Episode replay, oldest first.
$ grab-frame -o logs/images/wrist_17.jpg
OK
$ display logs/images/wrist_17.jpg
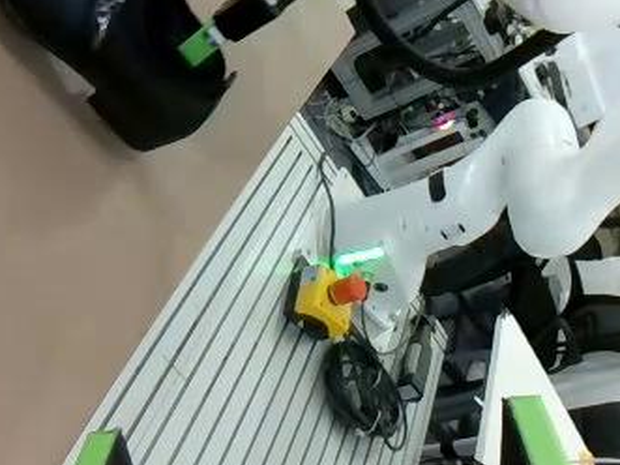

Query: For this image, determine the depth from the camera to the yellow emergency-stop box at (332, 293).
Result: 91.0 centimeters.
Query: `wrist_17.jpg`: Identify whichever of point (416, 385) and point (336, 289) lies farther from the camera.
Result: Point (416, 385).
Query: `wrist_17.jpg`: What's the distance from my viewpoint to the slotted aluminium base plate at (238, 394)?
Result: 80.4 centimeters.
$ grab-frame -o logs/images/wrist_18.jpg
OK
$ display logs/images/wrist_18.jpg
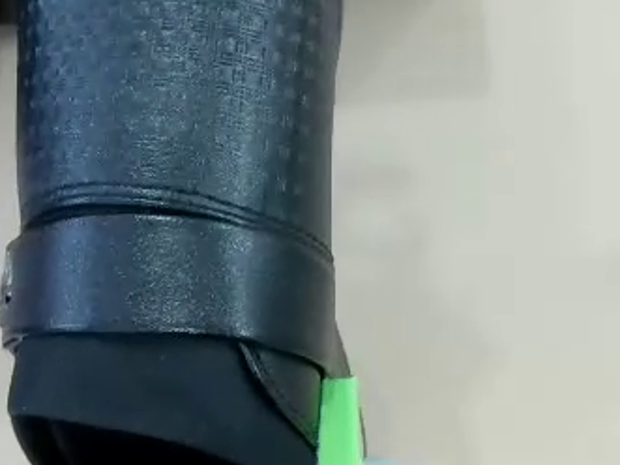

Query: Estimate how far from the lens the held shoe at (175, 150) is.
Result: 11.5 centimeters.
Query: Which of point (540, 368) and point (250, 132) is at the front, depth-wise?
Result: Point (250, 132).
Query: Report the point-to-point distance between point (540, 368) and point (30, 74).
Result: 29.5 centimeters.
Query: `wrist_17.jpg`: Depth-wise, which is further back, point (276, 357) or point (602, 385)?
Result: Point (602, 385).
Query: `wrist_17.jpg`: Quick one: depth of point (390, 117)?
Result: 310.1 centimeters.
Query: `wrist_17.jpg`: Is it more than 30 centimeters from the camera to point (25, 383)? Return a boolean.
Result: True
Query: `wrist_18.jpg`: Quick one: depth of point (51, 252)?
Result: 11.2 centimeters.
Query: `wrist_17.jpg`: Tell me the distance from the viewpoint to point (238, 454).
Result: 77.5 centimeters.
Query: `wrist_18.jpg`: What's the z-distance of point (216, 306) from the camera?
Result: 11.2 centimeters.
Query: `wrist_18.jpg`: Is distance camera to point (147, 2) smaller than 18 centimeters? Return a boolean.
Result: True
